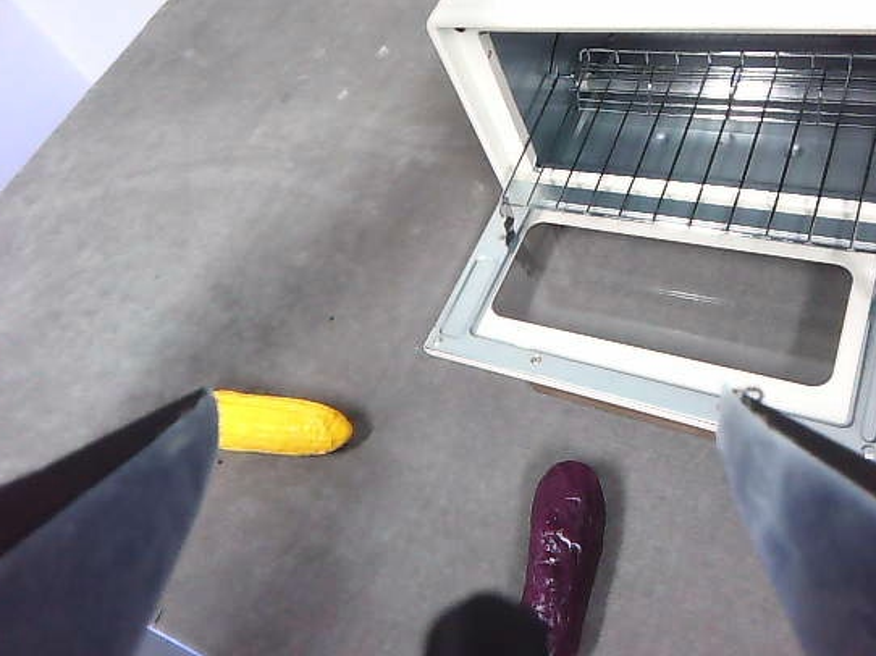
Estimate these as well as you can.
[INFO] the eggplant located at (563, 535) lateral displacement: 4.8 centimeters to the right.
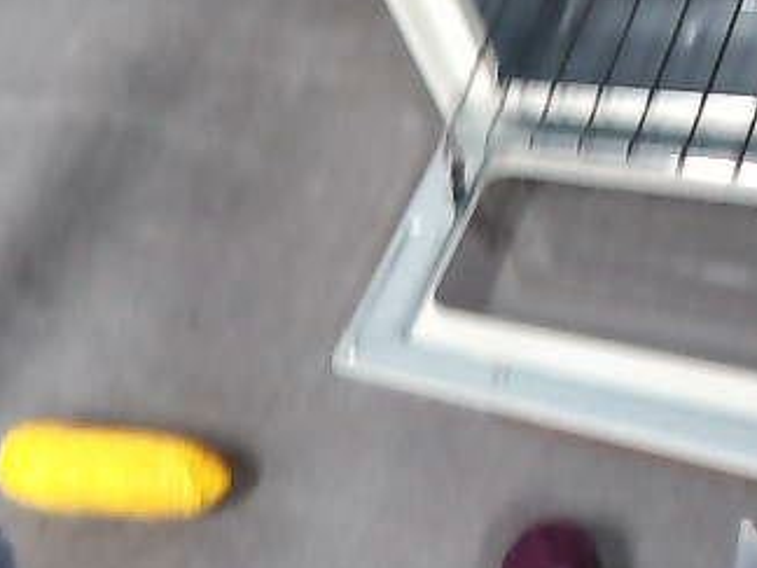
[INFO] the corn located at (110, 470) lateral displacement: 13.4 centimeters to the left.
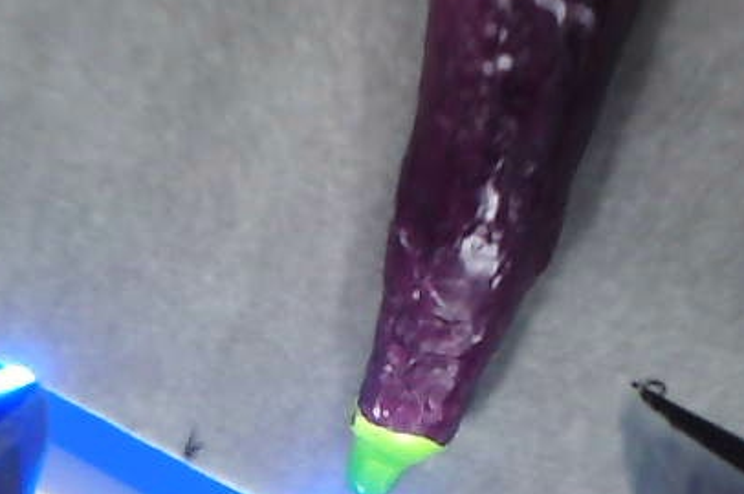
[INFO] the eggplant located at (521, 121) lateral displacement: 3.4 centimeters to the right.
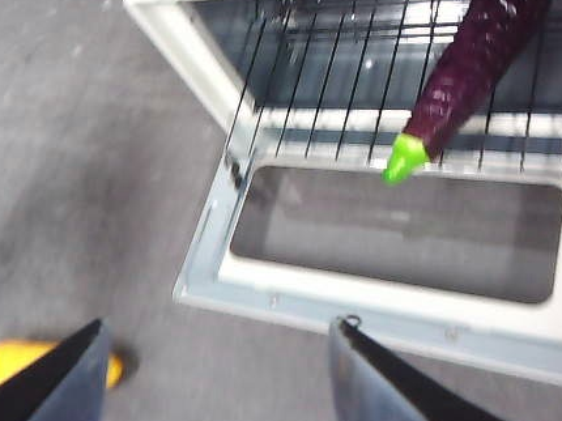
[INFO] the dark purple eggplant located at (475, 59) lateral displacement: 14.8 centimeters to the right.
